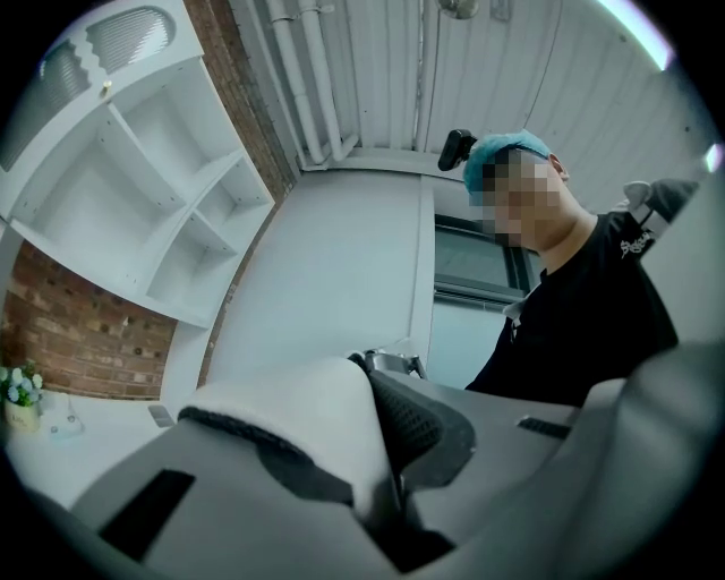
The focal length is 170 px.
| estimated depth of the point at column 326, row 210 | 113.7 cm |
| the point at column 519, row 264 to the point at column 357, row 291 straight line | 147.9 cm |
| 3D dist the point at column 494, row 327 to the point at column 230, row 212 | 182.4 cm |
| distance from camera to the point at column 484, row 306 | 110.6 cm |
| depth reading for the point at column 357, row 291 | 87.1 cm |
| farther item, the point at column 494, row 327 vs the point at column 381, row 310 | the point at column 494, row 327 |
